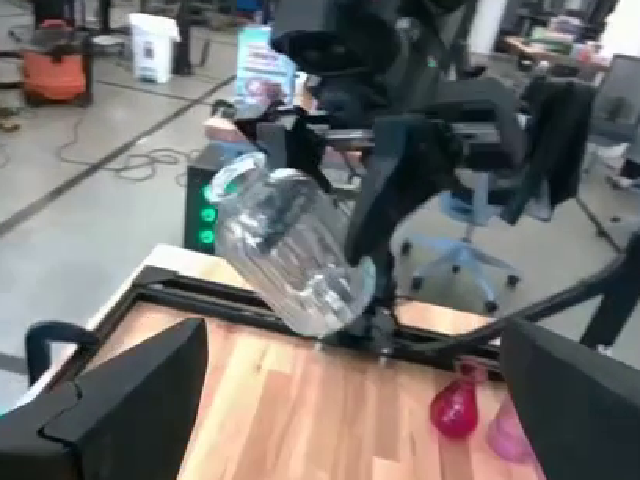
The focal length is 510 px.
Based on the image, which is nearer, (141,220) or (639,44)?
(141,220)

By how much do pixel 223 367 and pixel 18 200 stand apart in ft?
8.618

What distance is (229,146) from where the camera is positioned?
72.67 inches

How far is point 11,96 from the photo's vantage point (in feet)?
13.976

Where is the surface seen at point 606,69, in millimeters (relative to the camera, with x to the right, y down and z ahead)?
(2679, -1593, 4789)

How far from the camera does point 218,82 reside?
5812mm

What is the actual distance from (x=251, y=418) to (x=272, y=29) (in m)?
0.533

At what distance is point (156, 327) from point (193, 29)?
5903mm

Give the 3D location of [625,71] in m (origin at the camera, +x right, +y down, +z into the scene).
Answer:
(2.823, -1.560, 4.733)

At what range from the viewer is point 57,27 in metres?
4.467

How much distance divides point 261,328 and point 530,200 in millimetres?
1973

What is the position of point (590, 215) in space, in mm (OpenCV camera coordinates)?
(2195, -197, 4131)

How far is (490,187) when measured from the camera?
96.20 inches

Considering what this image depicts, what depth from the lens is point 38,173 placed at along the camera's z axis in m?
3.166

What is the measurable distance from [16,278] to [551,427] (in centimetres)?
254.6

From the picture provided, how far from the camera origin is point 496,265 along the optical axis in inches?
113.95

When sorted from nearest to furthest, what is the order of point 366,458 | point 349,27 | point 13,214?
point 349,27
point 366,458
point 13,214

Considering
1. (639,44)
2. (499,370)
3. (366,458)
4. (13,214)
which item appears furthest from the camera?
(639,44)

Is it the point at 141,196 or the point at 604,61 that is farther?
the point at 604,61

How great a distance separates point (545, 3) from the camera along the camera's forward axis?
16.750ft

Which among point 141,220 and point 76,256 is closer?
point 76,256

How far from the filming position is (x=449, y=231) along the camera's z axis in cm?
324.9

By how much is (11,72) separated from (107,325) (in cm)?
455.4
